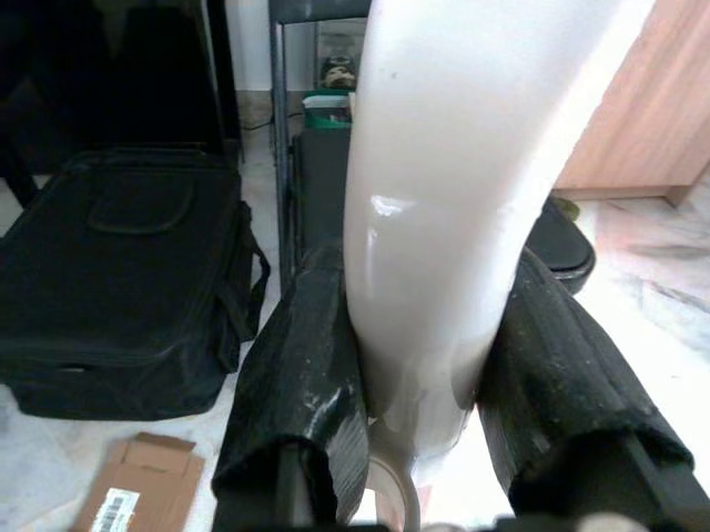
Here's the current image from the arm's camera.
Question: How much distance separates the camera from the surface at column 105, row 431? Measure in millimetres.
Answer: Roughly 766mm from the viewpoint.

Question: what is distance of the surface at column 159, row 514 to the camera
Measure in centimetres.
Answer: About 67.1cm from the camera.

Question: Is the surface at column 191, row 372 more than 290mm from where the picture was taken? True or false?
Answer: true

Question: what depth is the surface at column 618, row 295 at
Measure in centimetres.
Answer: I'd estimate 105.9cm.

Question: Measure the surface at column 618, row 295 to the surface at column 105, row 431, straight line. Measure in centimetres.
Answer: It's about 110.7cm.

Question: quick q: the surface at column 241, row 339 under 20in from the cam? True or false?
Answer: false

